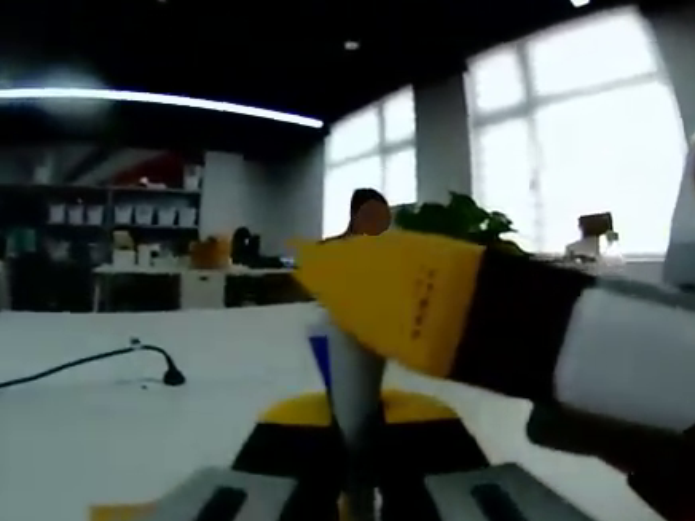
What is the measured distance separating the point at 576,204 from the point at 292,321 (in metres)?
2.084

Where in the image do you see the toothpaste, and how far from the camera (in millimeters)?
(354,421), 89 millimeters

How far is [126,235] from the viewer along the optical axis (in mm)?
2621

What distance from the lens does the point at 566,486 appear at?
0.643 feet

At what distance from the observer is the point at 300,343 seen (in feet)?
2.361

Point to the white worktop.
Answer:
(48, 437)

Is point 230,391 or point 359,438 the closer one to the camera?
point 359,438

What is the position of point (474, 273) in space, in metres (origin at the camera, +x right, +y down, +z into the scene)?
(0.021, 0.002, 0.053)

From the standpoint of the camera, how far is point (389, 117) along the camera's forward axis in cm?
343.5

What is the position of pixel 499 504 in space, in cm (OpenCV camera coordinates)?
(3.1, 5.1, 5.0)

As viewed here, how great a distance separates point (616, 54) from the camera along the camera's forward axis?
1.445 m

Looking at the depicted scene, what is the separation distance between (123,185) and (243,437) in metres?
5.027

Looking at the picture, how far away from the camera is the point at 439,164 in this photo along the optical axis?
113.32 inches

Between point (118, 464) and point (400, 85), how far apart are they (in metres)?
3.754

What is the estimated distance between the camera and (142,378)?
1.424 ft

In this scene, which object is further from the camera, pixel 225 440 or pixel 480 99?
pixel 480 99

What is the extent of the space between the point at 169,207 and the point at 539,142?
15.393 feet

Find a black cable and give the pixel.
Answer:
[48,370]

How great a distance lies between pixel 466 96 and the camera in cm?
258.4

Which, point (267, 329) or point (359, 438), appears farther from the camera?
point (267, 329)
